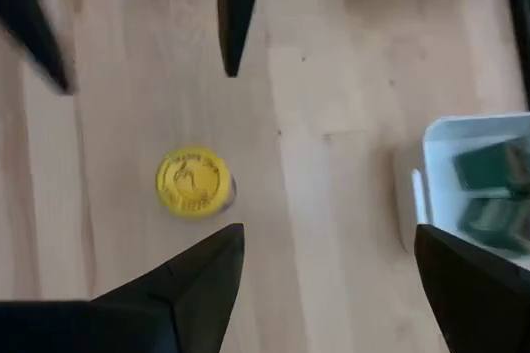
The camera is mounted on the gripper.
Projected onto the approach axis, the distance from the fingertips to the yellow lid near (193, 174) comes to 11 centimeters.
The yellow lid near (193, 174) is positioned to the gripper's left.
